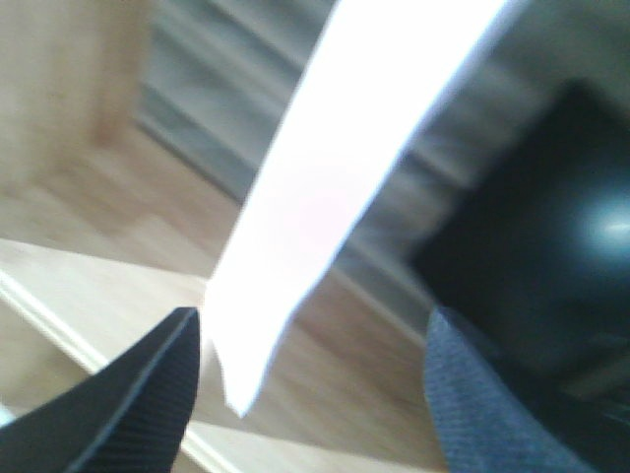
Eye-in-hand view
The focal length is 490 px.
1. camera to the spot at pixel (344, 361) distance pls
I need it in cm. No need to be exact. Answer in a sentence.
In this image, the depth of the spot at pixel (344, 361) is roughly 63 centimetres.
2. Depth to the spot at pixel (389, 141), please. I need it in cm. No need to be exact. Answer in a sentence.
Relative to the camera, the spot at pixel (389, 141) sits at a depth of 19 centimetres.
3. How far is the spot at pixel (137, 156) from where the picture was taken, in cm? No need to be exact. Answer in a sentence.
Looking through the camera, the spot at pixel (137, 156) is about 73 centimetres away.
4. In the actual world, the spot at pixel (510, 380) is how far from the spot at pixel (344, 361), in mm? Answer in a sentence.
The spot at pixel (510, 380) and the spot at pixel (344, 361) sit about 560 millimetres from each other.
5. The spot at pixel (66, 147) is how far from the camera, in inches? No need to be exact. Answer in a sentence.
The spot at pixel (66, 147) appears at a camera distance of 25 inches.
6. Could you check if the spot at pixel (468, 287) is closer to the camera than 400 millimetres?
No
